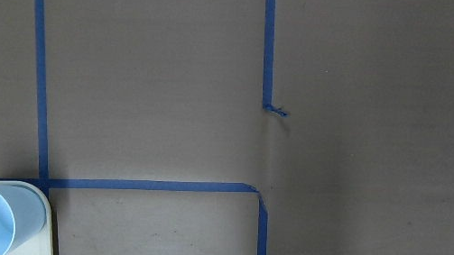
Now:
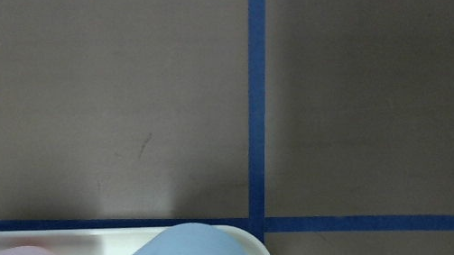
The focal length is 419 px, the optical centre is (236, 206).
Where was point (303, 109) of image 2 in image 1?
[68, 117]
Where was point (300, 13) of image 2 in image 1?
[63, 63]
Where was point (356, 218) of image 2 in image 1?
[101, 181]
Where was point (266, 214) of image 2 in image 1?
[49, 177]
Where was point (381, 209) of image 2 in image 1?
[115, 176]
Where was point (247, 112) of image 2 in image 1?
[36, 117]
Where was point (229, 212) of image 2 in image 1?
[28, 175]
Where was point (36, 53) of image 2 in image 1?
out of view
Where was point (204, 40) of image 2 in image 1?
[11, 77]
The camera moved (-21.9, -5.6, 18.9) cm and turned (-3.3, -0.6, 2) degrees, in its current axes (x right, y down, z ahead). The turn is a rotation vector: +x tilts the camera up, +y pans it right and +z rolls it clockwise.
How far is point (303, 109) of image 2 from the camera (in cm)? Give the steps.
Same point in image 1: (68, 117)
Lens distortion: small
Without the rotation = (68, 117) rotated by (3.3, 0.6, -2) degrees = (67, 98)
Disparity in x = 67 - 303 = -236 px
Pixels from centre = 67 - 236 = -169 px
Depth = (focal length · move right - pixels from centre · move ahead) / disparity = (419 · (-21.9) - (-169) · 18.9) / (-236) = (-9176.1 - (-3194.1)) / (-236) = -5982 / (-236) = 25.3 cm
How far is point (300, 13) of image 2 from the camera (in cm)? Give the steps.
Same point in image 1: (63, 63)
Lens distortion: small
Without the rotation = (63, 63) rotated by (3.3, 0.6, -2) degrees = (59, 42)
Disparity in x = 59 - 300 = -241 px
Pixels from centre = 59 - 236 = -177 px
Depth = (focal length · move right - pixels from centre · move ahead) / disparity = (419 · (-21.9) - (-177) · 18.9) / (-241) = (-9176.1 - (-3345.3)) / (-241) = -5830.8 / (-241) = 24.2 cm
